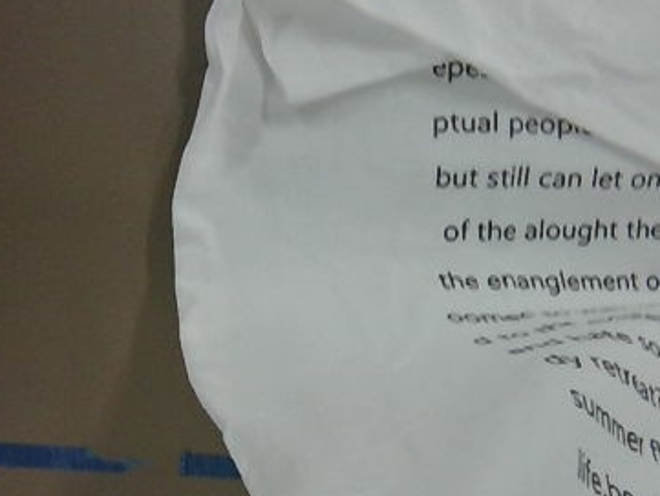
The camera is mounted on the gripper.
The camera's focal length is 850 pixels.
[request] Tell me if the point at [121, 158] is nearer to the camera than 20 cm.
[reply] no
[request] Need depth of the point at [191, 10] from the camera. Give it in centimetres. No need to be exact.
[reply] about 34 cm
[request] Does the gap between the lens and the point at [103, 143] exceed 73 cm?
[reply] no
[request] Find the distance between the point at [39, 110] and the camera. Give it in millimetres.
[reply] about 332 mm
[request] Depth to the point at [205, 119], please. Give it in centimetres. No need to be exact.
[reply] about 33 cm
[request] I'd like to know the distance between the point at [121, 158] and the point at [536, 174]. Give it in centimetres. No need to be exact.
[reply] about 16 cm
